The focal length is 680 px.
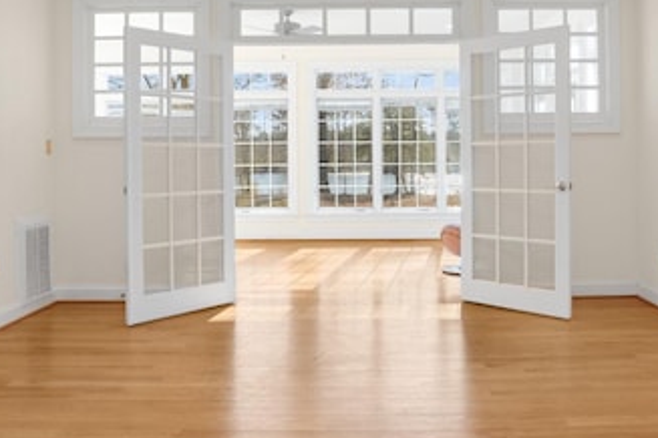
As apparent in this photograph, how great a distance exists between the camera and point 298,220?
9.32 metres

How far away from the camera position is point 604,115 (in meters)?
5.31

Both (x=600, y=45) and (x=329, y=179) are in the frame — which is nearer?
(x=600, y=45)

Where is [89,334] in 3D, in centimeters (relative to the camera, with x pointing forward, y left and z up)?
(458, 154, -73)

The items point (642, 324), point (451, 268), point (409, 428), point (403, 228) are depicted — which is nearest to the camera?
point (409, 428)

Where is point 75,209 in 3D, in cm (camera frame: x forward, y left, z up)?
(553, 199, 9)

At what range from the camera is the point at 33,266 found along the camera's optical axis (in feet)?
17.1

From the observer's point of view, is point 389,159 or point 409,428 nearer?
point 409,428

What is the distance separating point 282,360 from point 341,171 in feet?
18.6

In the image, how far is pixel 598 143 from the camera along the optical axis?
532cm

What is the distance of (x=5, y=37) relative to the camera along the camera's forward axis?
4735 mm

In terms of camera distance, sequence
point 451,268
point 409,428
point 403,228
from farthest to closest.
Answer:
point 403,228
point 451,268
point 409,428

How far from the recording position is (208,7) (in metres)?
5.38

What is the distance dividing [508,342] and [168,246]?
244cm

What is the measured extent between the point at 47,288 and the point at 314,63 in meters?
4.99

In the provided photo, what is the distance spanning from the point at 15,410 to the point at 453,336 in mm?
2439

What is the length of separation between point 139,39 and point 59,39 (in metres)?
1.12

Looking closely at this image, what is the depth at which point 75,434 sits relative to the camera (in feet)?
9.69

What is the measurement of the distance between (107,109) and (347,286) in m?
2.50

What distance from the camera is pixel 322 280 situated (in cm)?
639

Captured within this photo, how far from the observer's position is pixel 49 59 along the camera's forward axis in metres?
5.39

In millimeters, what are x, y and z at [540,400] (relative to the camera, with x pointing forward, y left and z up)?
(3194, -977, -830)

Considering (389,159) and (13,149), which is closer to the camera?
(13,149)
